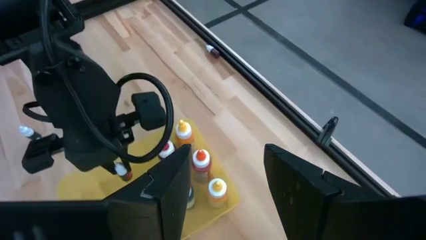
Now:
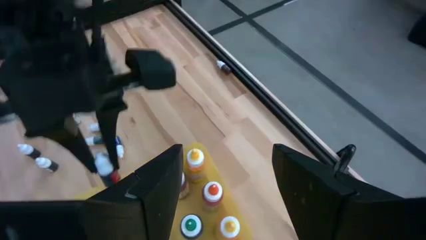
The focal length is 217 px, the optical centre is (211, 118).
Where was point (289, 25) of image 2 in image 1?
[285, 15]
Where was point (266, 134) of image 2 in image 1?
[254, 111]
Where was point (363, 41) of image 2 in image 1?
[359, 28]
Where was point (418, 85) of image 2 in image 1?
[415, 70]
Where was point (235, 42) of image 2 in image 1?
[231, 34]
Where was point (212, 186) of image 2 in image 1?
[199, 152]
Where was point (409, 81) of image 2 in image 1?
[406, 66]
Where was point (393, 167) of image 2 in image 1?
[390, 151]
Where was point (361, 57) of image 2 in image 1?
[357, 44]
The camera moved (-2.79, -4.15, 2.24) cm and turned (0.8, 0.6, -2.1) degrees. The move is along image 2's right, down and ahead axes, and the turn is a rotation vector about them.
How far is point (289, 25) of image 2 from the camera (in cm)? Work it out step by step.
Match in image 1: (285, 15)
Lens distortion: small
Without the rotation = (285, 15) rotated by (-0.8, -0.6, 2.1) degrees = (286, 22)
Parallax in x = 286 - 289 = -3 px, too small to triangulate
Depth by eye ≈ 208.7 cm
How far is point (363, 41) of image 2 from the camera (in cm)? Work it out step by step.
Match in image 1: (359, 28)
Lens distortion: small
Without the rotation = (359, 28) rotated by (-0.8, -0.6, 2.1) degrees = (358, 38)
Parallax in x = 358 - 363 = -5 px, too small to triangulate
Depth by eye ≈ 200.2 cm
